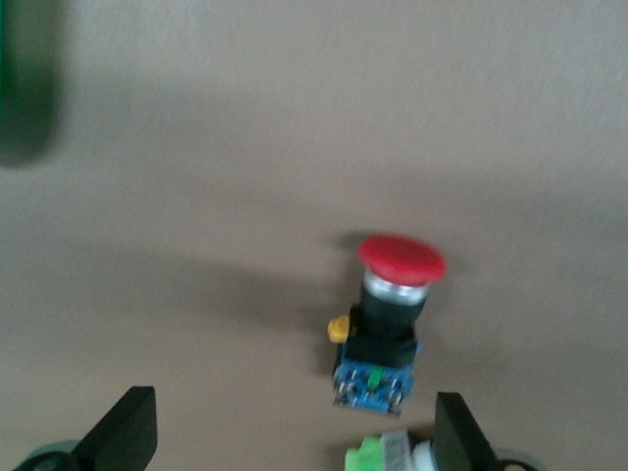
Along where the gripper points, the separation between its tips and the red mushroom-cap switch at (400, 259) is 4 cm.
The lateral correction needed for the red mushroom-cap switch at (400, 259) is to the right.
In end-effector coordinates, the vertical delta from the gripper's pointing axis to the red mushroom-cap switch at (400, 259) is 5 cm up.
